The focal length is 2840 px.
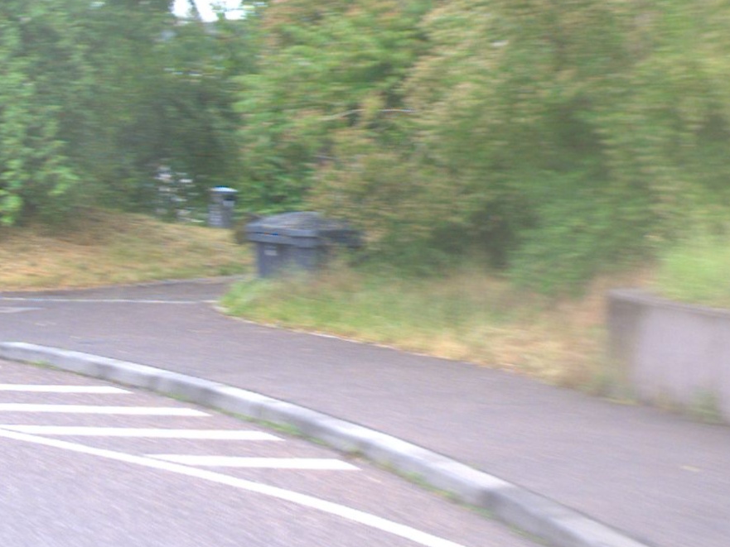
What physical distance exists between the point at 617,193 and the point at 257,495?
655 centimetres

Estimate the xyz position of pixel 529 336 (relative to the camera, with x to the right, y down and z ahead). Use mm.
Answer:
(1060, 401, 18307)

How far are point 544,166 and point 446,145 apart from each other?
2.38ft

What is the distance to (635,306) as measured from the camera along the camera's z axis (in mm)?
15810

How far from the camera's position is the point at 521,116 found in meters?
18.5

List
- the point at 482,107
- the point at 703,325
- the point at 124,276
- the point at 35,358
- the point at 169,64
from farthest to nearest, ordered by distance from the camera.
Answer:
1. the point at 169,64
2. the point at 124,276
3. the point at 35,358
4. the point at 482,107
5. the point at 703,325

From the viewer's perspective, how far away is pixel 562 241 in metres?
19.0

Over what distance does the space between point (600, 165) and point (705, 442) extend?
5.45m

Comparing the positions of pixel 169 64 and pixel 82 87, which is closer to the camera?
pixel 82 87

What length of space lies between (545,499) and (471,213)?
867cm

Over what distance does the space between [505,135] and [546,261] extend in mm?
1199

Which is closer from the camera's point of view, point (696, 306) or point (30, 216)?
point (696, 306)

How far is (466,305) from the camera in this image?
19447mm

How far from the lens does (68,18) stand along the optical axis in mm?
27958

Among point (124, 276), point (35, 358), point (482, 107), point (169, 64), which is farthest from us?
point (169, 64)

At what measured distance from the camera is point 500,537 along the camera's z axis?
36.4ft

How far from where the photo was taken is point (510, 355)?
17892mm

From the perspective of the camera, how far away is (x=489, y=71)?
18.9m

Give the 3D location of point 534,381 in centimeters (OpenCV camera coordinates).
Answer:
(101, 64, 1692)

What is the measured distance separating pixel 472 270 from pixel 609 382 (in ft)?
17.5

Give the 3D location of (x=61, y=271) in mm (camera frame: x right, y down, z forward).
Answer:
(-2946, -26, 27499)

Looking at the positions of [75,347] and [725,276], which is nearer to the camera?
[725,276]

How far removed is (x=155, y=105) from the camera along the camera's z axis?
35.8m
